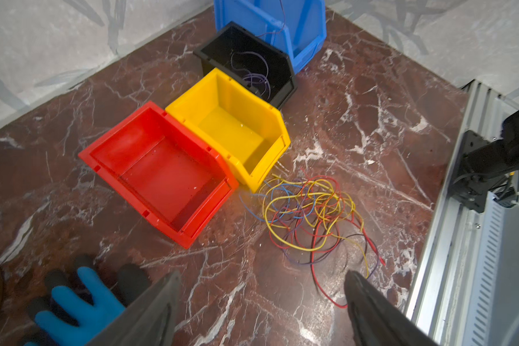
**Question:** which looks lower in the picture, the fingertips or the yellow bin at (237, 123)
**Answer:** the fingertips

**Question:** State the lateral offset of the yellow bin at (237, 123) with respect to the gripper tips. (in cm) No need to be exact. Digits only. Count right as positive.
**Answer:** -5

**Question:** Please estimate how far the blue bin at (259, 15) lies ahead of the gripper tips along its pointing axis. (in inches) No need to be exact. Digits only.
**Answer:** 16

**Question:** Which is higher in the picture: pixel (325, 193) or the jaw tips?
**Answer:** pixel (325, 193)

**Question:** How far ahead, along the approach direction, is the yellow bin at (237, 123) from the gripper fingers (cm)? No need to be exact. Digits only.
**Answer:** 34

